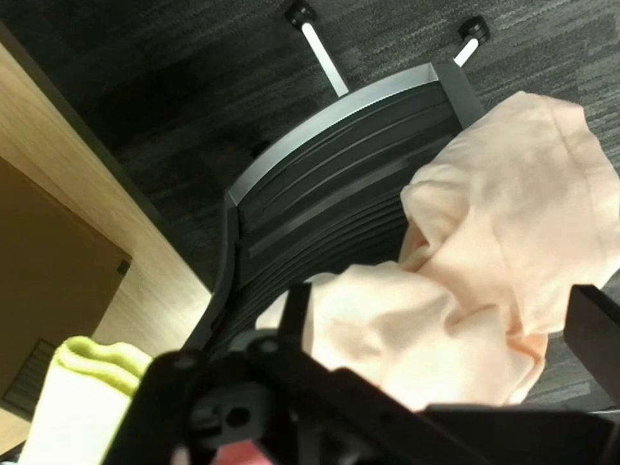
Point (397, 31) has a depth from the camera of 1225 millimetres.
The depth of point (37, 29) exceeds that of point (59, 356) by 964 millimetres.
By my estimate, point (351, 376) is 95 millimetres from the camera.
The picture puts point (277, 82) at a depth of 1310 millimetres.
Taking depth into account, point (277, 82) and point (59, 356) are 1121 millimetres apart.
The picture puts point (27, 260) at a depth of 554 millimetres.
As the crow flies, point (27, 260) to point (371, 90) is 564 millimetres.
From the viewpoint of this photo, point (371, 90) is 814 millimetres away.
